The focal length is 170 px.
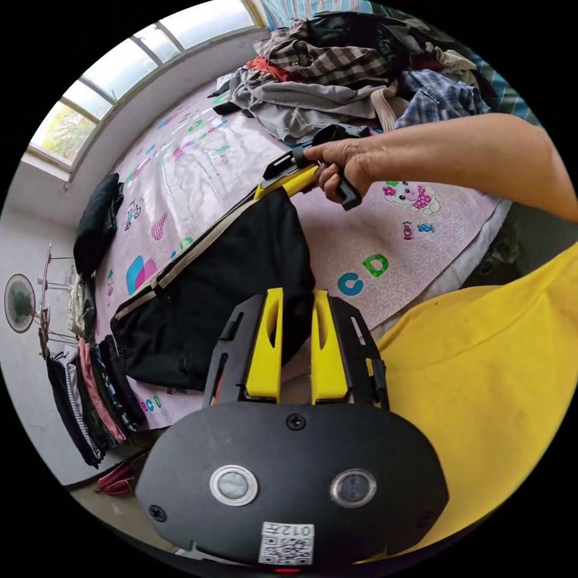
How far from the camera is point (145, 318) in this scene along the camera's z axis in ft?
1.265

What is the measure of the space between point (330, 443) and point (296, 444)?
0.011 metres

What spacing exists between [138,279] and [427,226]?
2.912 feet

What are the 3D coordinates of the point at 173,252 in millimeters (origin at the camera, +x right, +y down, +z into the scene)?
(-356, -126, 434)

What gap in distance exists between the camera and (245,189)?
396 mm

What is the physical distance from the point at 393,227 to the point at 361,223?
7.3 cm

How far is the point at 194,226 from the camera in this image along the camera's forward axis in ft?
1.382

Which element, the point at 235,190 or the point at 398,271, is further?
the point at 235,190

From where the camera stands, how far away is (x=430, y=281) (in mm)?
283

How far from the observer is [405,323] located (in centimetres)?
29.0

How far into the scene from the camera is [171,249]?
0.437m

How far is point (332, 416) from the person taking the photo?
4.8 centimetres

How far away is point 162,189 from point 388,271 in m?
0.824

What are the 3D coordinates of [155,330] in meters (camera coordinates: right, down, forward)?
(-0.382, 0.102, 0.384)

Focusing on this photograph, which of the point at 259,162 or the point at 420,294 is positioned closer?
the point at 420,294

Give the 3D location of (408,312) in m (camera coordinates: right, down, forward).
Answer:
(0.235, 0.037, 0.289)

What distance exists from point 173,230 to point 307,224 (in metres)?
0.423

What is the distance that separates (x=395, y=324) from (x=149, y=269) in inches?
28.88

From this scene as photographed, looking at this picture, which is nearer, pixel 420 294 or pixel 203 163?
pixel 420 294

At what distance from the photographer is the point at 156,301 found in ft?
1.240

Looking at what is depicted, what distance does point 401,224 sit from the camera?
0.310 meters
